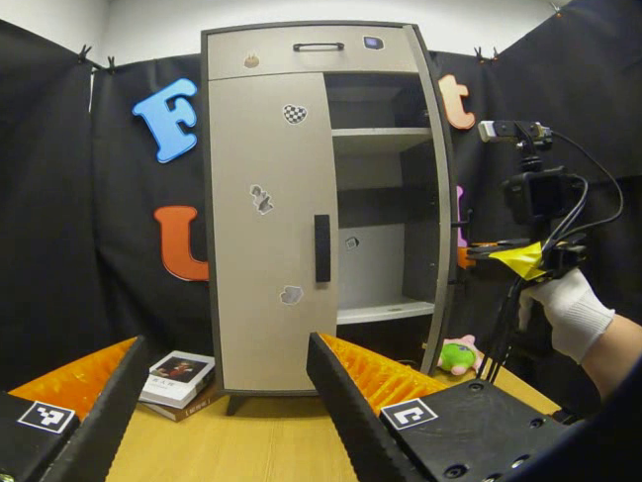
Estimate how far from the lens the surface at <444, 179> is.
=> The camera is 0.657 m from the surface at <444, 179>.
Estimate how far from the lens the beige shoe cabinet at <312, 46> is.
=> The camera is 0.577 m from the beige shoe cabinet at <312, 46>.
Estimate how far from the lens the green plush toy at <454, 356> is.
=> The camera is 0.861 m from the green plush toy at <454, 356>.
